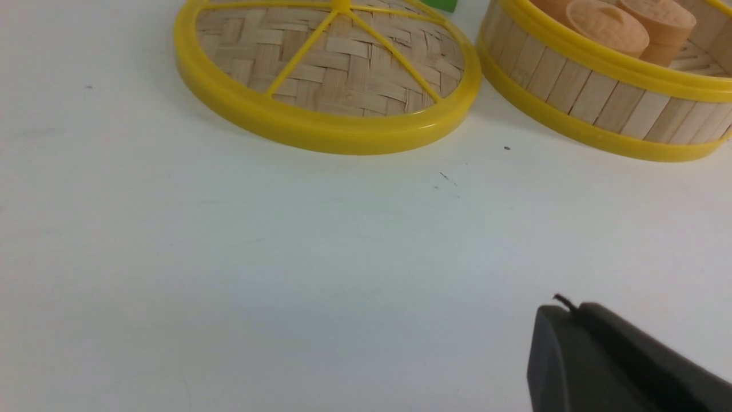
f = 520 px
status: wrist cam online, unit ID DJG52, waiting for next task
Prompt: Distance of the basket at <595, 97> from the lens? Reply in plain English.
Response: 35.8 cm or so.

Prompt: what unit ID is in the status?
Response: DJG52

Prompt: Compute the depth of the surface at <667, 320> in camera coordinates. Reply in plain English.
Response: I'd estimate 27.5 cm.

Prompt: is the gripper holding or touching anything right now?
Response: No, nothing visible

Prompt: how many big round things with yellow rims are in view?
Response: There are two.

Prompt: How far into the scene is the lid at <338, 69>, counting from the camera? Reply in plain English.
Response: It's 33.6 cm away.

Prompt: Which is nearer to the camera, would you say: the surface at <549, 164> or the surface at <184, 247>? Reply in plain English.
Response: I'd say the surface at <184, 247>.

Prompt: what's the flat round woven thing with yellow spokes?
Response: It looks like a bamboo steamer lid.

